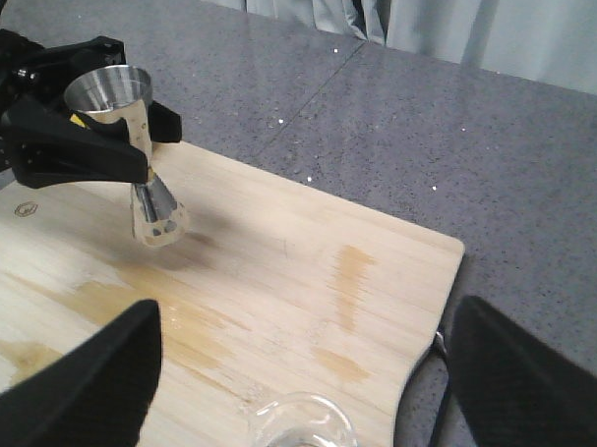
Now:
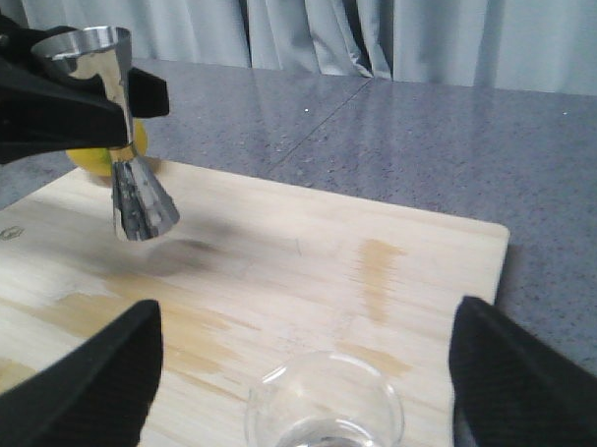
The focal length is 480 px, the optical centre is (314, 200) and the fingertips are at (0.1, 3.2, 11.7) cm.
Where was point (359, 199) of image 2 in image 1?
[341, 200]
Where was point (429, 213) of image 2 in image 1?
[400, 221]
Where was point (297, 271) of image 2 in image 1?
[283, 274]
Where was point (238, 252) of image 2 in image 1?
[233, 250]
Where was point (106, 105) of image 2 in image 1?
[131, 152]
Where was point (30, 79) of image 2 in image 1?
[63, 124]
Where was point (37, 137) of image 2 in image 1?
[67, 168]
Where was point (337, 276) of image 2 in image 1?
[317, 282]
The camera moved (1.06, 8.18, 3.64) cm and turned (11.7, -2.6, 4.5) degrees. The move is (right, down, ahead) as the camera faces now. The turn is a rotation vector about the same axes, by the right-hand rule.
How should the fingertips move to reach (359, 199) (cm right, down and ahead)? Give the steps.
Same point in image 1: (341, 200)
Lens distortion: small
With the camera's turn undone = (341, 200) rotated by (-11.7, 2.6, -4.5) degrees = (368, 296)
Shift in y = 296 - 199 = 97 px
Pixels from centre = 296 - 200 = 96 px
Depth = (focal length × move down - pixels from centre × move ahead) / shift = (480 × 8.18 - 96 × 3.64) / 97 = (3926.4 - 349.44) / 97 = 3576.96 / 97 = 36.9 cm
Right of the camera = (x - centre x) × depth / focal length = (359 - 314) × 36.9 / 480 = 3.5 cm
Down from the camera = (y - centre y) × depth / focal length = (199 - 200) × 36.9 / 480 = -0.1 cm
Offset = (right, down, depth) - fingertips = (3.5, -0.1, 36.9) - (0.1, 3.2, 11.7) = (3.4, -3.3, 25.2) cm
Between the fingers? no
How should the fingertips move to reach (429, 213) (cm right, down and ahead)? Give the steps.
Same point in image 1: (400, 221)
Lens distortion: small
With the camera's turn undone = (400, 221) rotated by (-11.7, 2.6, -4.5) degrees = (431, 314)
Shift in y = 314 - 213 = 101 px
Pixels from centre = 314 - 200 = 114 px
Depth = (focal length × move down - pixels from centre × move ahead) / shift = (480 × 8.18 - 114 × 3.64) / 101 = (3926.4 - 414.96) / 101 = 3511.44 / 101 = 34.8 cm
Right of the camera = (x - centre x) × depth / focal length = (429 - 314) × 34.8 / 480 = 8.3 cm
Down from the camera = (y - centre y) × depth / focal length = (213 - 200) × 34.8 / 480 = 0.9 cm
Offset = (right, down, depth) - fingertips = (8.3, 0.9, 34.8) - (0.1, 3.2, 11.7) = (8.2, -2.3, 23.1) cm
Between the fingers? no
